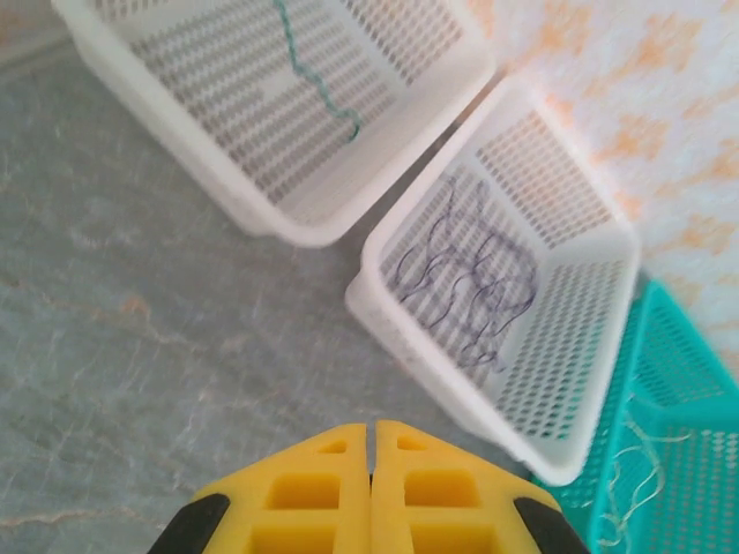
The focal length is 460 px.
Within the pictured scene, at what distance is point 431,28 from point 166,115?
33.3 cm

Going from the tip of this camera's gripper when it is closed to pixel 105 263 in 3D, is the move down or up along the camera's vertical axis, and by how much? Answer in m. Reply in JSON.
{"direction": "up", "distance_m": 0.045}

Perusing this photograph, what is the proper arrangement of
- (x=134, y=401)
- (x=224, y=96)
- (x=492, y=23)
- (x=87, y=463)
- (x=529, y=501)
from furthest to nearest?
(x=492, y=23), (x=224, y=96), (x=134, y=401), (x=87, y=463), (x=529, y=501)

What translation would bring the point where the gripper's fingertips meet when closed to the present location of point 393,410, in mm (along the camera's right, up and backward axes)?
(25, -85, -319)

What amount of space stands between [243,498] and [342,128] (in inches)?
17.19

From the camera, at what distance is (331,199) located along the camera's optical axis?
351 millimetres

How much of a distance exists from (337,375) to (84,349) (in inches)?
7.50

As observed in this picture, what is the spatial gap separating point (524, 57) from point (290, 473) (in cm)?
52.9

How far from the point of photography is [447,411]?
1.442 ft

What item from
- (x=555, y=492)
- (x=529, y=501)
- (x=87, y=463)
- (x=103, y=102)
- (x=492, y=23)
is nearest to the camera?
(x=529, y=501)

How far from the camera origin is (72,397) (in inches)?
11.24

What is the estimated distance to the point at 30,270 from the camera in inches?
11.44

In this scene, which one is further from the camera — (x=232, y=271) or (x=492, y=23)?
(x=492, y=23)

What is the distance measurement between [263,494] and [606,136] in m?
0.550

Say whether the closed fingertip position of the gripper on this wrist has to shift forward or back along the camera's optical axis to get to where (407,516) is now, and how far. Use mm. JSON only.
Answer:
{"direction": "back", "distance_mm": 34}

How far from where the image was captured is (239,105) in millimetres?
401

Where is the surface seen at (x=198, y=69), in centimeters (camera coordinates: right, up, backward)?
(-14.3, 18.0, -38.9)

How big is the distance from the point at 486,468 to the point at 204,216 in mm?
336

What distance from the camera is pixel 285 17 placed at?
0.459 meters

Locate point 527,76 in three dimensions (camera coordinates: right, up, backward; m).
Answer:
(0.180, 0.223, -0.499)

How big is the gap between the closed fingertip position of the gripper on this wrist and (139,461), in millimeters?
265

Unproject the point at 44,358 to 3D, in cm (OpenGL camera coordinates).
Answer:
(-20.1, -5.0, -28.3)

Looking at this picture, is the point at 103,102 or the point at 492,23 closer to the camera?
the point at 103,102

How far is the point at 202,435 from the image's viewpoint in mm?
321

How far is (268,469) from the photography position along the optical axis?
7.2 centimetres

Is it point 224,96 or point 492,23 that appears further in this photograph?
point 492,23

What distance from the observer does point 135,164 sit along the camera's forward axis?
13.55 inches
